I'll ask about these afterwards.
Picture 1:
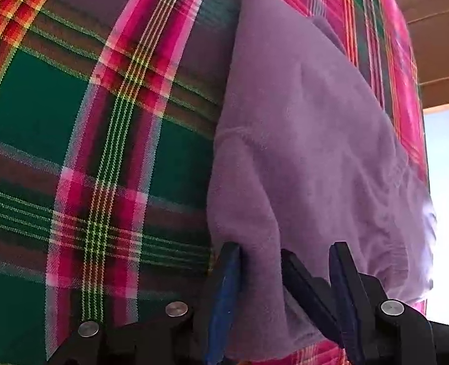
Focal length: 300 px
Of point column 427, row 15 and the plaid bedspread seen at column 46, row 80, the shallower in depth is the plaid bedspread seen at column 46, row 80.
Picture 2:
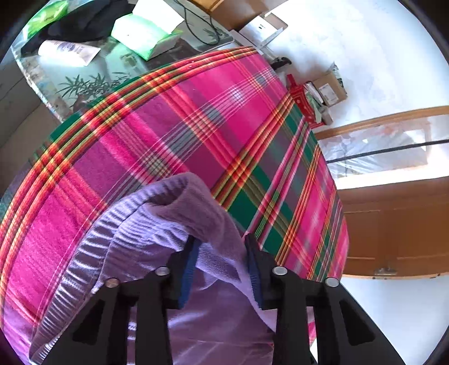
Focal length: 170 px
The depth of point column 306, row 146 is 33.3 cm.
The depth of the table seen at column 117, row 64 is 21.4 cm.
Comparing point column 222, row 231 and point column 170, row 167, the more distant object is point column 170, row 167.
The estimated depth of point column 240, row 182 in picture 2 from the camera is 20.4 cm.
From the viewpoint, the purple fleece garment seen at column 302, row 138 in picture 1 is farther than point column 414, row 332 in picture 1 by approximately 8.5 cm.
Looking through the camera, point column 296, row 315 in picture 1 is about 12.6 cm away.
